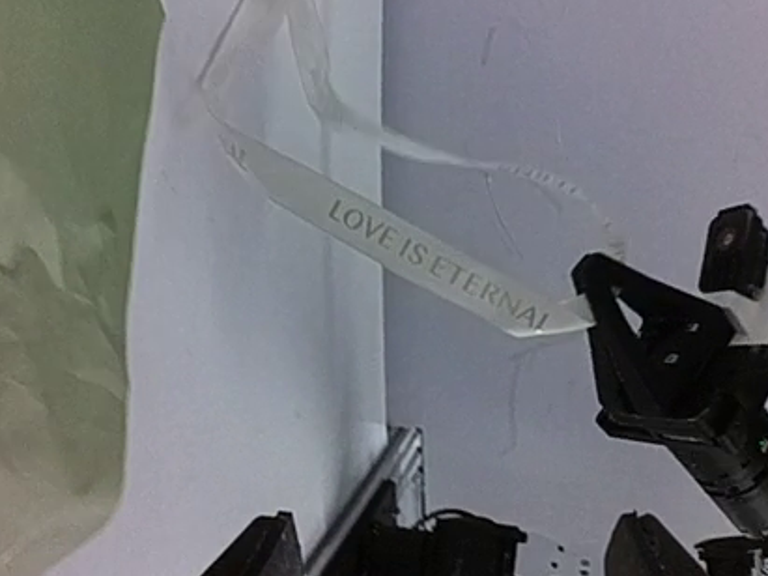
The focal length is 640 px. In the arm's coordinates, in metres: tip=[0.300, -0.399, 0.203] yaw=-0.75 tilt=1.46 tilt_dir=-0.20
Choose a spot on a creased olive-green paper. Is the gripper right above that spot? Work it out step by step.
Creased olive-green paper: at (19, 6)
Where the gripper would land: left of the image
Offset right in the image: about 0.024 m
Offset up in the image: about 0.121 m
Image right, in the arm's axes = (cos(yaw), sin(yaw)) = (cos(-0.75), sin(-0.75)) = (0.732, -0.682)
Image up, in the arm's axes = (-sin(yaw), cos(yaw)) = (0.682, 0.732)
Move = offset right * image right + offset up * image up = 0.024 * (0.732, -0.682) + 0.121 * (0.682, 0.732) = (0.100, 0.072) m
Goal = tip + move = (0.300, -0.399) + (0.100, 0.072) = (0.400, -0.327) m
Length of the move = sqrt(0.100^2 + 0.072^2) = 0.123 m
Lined up (within 0.02 m)? 0.123 >= 0.02, so no
